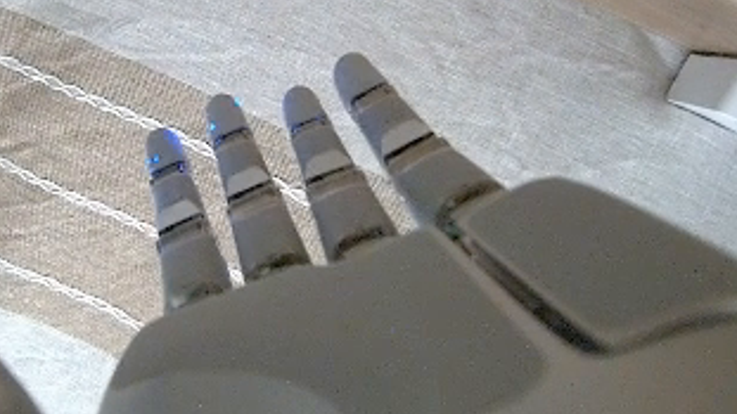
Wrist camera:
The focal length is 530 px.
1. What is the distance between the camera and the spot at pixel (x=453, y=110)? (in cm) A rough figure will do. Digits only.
56
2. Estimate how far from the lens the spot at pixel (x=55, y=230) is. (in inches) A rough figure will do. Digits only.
21
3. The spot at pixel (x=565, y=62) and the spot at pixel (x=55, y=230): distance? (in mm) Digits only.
553
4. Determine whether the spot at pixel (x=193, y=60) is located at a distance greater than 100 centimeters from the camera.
No.
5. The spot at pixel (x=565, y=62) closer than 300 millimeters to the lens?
No.
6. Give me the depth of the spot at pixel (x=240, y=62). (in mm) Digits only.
523
